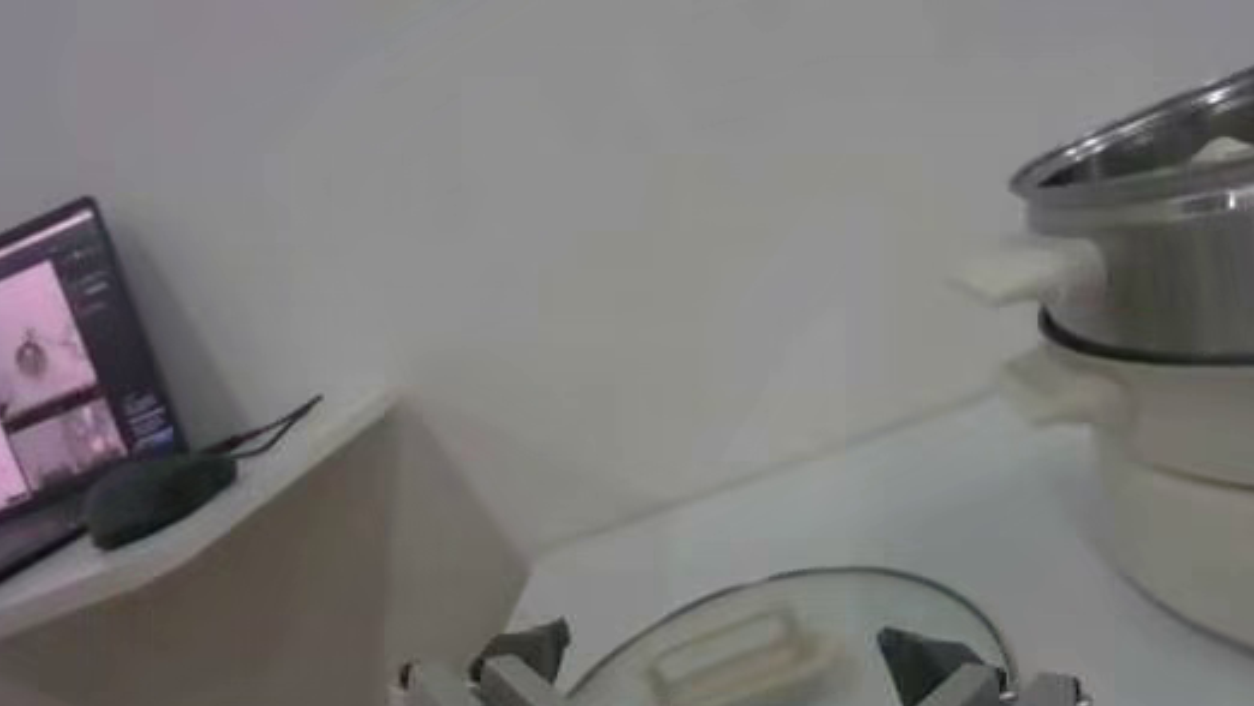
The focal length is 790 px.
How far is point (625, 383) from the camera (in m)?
0.72
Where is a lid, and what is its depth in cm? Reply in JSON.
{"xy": [769, 644], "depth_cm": 41.0}
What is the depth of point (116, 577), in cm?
42.7
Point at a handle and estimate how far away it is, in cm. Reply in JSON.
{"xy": [1036, 267], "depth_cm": 32.7}
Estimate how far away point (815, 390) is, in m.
0.72
